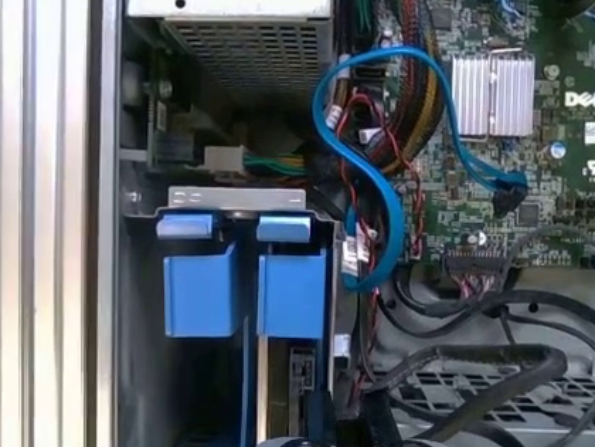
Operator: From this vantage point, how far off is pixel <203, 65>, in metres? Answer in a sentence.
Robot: The distance between the lens and pixel <203, 65> is 0.218 meters.
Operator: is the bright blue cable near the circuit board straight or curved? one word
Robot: Curved
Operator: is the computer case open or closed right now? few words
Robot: Open, insides exposed
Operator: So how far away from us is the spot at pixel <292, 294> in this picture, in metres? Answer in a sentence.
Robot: The spot at pixel <292, 294> appears at a camera distance of 0.178 meters.
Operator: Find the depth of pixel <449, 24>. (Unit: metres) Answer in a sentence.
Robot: Pixel <449, 24> sits 0.307 meters from the camera.
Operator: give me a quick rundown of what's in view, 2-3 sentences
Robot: This is the inside of a computer chassis, with a green Dell circuit board and a silver finned heatsink at the upper right. On the left is a metal bay holding two blue plastic pieces, with a perforated metal box above it. Blue, red, yellow and black cables run through the middle and lower right.
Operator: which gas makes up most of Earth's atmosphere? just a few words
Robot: Nitrogen, about 78%
